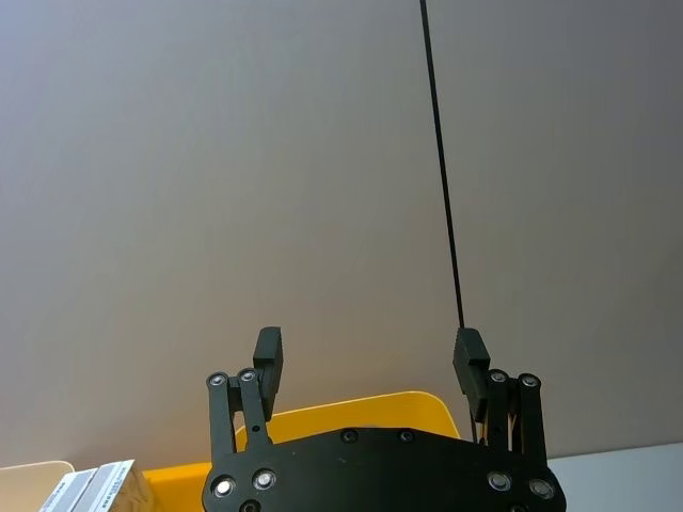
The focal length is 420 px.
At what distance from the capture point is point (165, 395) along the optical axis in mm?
423

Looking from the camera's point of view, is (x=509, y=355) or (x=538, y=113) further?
(x=509, y=355)

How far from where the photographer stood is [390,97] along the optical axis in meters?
0.315

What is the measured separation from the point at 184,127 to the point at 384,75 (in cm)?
16.1

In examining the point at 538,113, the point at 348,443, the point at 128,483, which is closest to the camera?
the point at 348,443

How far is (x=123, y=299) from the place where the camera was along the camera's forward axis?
38.6 centimetres

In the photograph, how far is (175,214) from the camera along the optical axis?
0.355 m

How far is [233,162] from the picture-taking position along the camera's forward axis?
337mm

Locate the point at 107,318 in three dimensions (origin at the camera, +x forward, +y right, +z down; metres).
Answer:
(0.393, -0.223, 0.059)

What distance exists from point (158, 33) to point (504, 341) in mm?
382

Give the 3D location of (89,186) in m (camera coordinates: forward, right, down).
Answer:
(0.348, -0.213, -0.059)

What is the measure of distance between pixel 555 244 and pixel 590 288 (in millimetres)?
55

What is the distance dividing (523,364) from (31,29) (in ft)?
1.606

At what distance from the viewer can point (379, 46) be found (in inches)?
11.91

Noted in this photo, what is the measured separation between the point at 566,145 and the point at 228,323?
12.69 inches

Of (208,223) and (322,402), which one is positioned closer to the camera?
(208,223)

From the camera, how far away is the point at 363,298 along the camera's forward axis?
375mm

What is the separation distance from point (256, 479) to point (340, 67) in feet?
0.924

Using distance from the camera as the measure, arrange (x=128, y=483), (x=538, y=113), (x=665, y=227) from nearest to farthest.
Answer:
(x=538, y=113), (x=665, y=227), (x=128, y=483)

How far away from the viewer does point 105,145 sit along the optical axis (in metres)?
0.336

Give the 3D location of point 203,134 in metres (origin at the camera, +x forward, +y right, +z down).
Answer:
(0.330, -0.111, -0.096)

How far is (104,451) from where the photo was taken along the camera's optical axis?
0.453m

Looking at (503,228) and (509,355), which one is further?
(509,355)
